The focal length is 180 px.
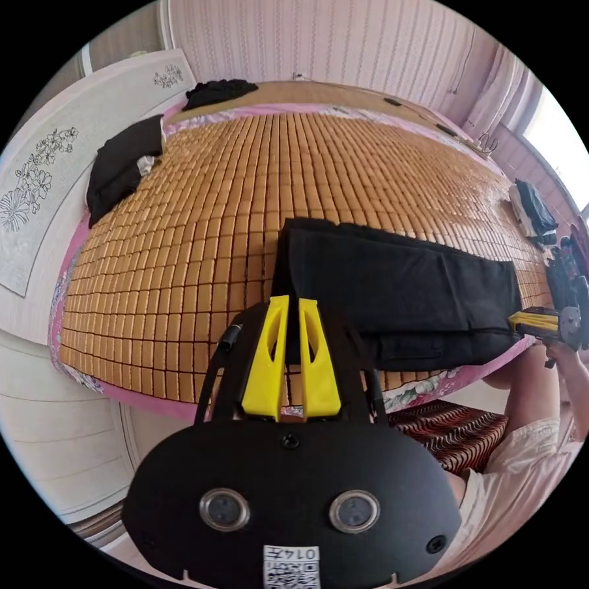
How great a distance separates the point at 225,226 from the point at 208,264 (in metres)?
0.073

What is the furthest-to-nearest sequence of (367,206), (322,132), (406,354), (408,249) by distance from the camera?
(322,132)
(367,206)
(408,249)
(406,354)

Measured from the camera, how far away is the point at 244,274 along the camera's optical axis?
0.823 feet

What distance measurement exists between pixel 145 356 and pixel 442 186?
2.538ft

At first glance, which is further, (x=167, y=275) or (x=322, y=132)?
(x=322, y=132)

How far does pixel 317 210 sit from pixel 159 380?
1.180ft

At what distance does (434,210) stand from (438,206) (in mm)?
38

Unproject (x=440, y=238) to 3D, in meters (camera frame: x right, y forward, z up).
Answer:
(0.294, 0.290, 0.113)

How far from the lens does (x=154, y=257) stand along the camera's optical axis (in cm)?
26.1

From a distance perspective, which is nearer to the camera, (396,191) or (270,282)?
(270,282)

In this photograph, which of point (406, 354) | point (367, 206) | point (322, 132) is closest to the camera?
point (406, 354)

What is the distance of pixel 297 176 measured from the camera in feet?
1.081

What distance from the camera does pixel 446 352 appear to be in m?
0.201

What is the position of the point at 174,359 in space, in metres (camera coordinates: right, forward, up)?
(-0.162, 0.207, -0.088)

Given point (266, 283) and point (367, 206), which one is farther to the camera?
point (367, 206)

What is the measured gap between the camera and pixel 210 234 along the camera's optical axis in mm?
273

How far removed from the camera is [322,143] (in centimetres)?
38.9

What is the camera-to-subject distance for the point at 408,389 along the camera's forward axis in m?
0.207

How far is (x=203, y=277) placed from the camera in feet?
0.813

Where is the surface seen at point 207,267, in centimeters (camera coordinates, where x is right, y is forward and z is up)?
(-12.9, 25.3, 4.0)

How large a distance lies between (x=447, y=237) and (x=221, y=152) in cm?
57.1

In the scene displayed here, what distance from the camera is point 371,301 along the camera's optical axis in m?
0.215

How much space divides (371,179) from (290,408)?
45.4cm
